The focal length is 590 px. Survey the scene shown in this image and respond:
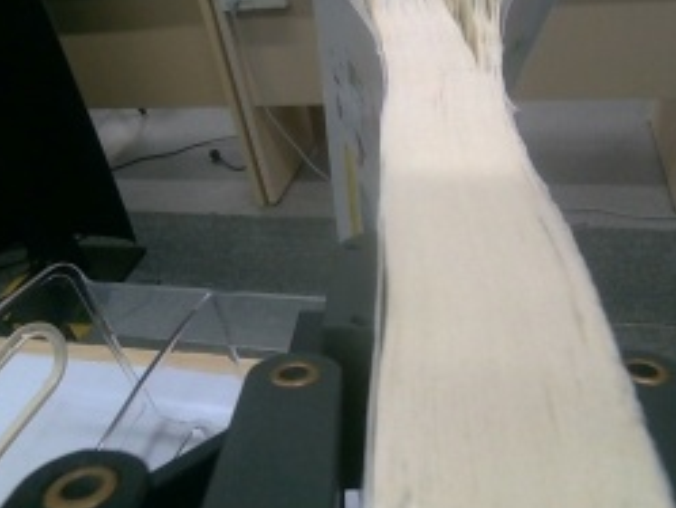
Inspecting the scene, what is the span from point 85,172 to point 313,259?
598 mm

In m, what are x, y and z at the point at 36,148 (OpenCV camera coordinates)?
(-0.695, -0.246, 1.411)

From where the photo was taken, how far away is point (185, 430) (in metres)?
0.40

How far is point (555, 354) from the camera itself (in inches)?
2.69

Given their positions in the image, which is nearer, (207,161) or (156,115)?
(207,161)

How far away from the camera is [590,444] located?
0.06m

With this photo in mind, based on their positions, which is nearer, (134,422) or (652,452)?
(652,452)

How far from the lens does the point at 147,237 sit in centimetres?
180.5

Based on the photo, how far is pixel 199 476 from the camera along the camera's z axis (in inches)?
2.86

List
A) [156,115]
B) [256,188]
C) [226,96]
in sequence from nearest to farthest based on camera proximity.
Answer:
[226,96]
[256,188]
[156,115]

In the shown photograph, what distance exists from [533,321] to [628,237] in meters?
1.58

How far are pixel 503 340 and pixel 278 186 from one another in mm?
1817

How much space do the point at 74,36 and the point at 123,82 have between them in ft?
0.55

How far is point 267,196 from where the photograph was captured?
1836 mm

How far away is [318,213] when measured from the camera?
5.806 ft

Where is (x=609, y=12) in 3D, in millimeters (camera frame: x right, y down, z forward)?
(598, -533, 1240)

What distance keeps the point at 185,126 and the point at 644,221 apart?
5.639 feet

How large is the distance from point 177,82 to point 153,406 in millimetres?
1417

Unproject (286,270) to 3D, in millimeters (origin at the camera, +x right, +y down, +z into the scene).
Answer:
(-134, 42, 1585)

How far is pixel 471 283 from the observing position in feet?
0.25

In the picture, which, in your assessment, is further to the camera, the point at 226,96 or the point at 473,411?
the point at 226,96

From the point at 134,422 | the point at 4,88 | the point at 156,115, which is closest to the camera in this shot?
the point at 134,422

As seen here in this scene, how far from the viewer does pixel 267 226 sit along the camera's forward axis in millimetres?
1758
